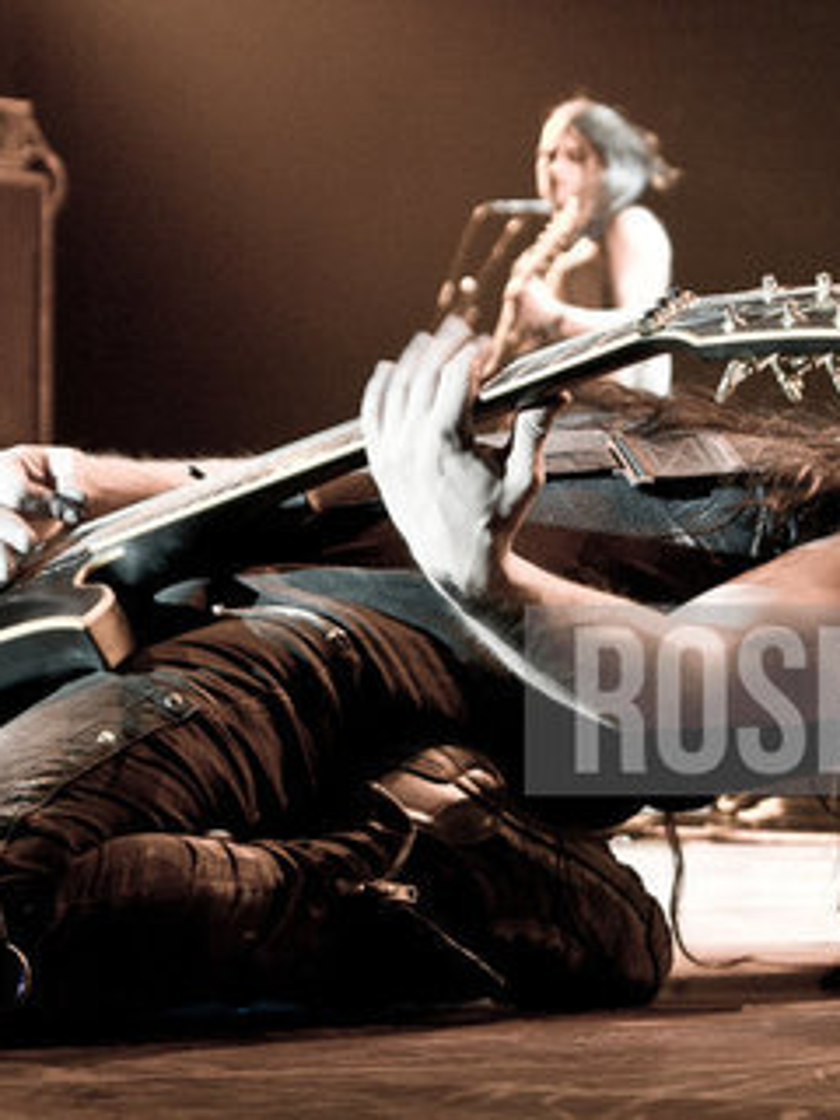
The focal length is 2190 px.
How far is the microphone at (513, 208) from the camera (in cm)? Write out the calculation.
Edge pixels: (474, 207), (551, 207)
Real size across the view ≈ 22.4 cm
Apparent size = 551 - 474 = 77 px
Distance from the camera = focal length * real size / apparent size = 2190 * 22.4 / 77 = 637.1 cm
